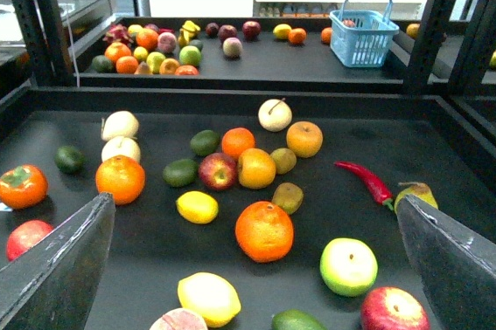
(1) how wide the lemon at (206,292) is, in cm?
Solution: 5.6 centimetres
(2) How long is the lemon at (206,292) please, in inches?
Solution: 3.5 inches
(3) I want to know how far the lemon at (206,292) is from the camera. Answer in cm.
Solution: 49.2 centimetres
